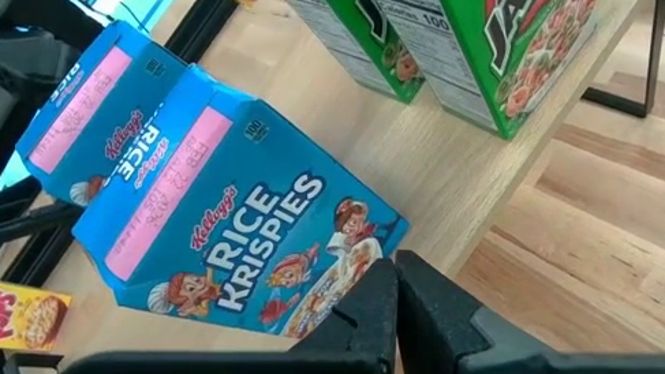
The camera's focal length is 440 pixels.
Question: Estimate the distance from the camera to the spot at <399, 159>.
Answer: The z-distance from the camera to the spot at <399, 159> is 24.1 cm.

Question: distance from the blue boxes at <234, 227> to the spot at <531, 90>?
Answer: Between the blue boxes at <234, 227> and the spot at <531, 90>, the distance is 14.6 cm.

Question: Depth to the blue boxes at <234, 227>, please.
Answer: By my estimate, the blue boxes at <234, 227> are 14.4 cm from the camera.

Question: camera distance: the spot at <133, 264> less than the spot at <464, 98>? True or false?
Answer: true

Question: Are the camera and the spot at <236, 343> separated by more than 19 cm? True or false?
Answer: true

